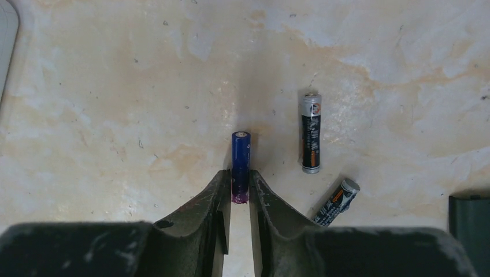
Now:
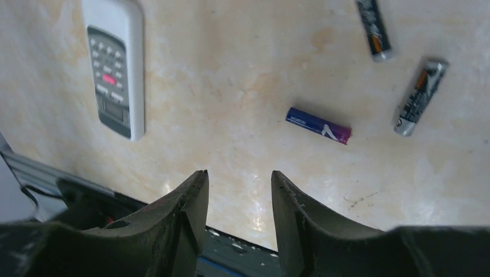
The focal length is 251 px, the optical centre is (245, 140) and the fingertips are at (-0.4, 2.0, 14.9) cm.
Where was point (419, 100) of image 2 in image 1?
[332, 212]
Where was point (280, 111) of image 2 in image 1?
[196, 187]
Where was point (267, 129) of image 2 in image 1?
[176, 202]
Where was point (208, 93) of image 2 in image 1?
[108, 147]
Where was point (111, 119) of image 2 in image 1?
out of view
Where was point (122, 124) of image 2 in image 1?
out of view
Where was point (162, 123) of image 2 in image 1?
[22, 165]
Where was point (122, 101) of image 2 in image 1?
out of view
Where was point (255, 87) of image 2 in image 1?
[171, 157]
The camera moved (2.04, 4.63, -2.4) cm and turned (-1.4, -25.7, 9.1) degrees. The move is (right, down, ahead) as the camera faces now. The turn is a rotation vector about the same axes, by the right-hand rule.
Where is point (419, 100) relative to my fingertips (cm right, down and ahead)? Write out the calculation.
In image 1: (332, 212)
Lens distortion: small
Without the rotation = (332, 212) rotated by (1.4, 25.7, -9.1) degrees = (508, 198)
Parallax in y = 198 − 100 = 98 px
Pixels from centre = 198 − 140 = 58 px
Depth = (focal length × move down − pixels from centre × move ahead) / parallax = (251 × 4.63 − 58 × (-2.4)) / 98 = (1162.13 − (-139.2)) / 98 = 1301.33 / 98 = 13.3 cm
Right of the camera ≈ 9.4 cm
Down from the camera ≈ -2.2 cm
From the fingertips = (right, down, depth) − fingertips = (9.4, -2.2, 13.3) − (-0.4, 2.0, 14.9) = (9.8, -4.2, -1.6) cm
Between the fingers? no
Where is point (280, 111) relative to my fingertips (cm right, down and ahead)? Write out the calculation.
In image 1: (196, 187)
Lens distortion: small
Without the rotation = (196, 187) rotated by (1.4, 25.7, -9.1) degrees = (318, 180)
Parallax in y = 180 − 111 = 69 px
Pixels from centre = 180 − 140 = 40 px
Depth = (focal length × move down − pixels from centre × move ahead) / parallax = (251 × 4.63 − 40 × (-2.4)) / 69 = (1162.13 − (-96)) / 69 = 1258.13 / 69 = 18.2 cm
Right of the camera = (x − centre x) × depth / focal length = (280 − 245) × 18.2 / 251 = 2.5 cm
Down from the camera = (y − centre y) × depth / focal length = (111 − 140) × 18.2 / 251 = -2.1 cm
From the fingertips = (right, down, depth) − fingertips = (2.5, -2.1, 18.2) − (-0.4, 2.0, 14.9) = (2.9, -4.1, 3.3) cm
Between the fingers? no
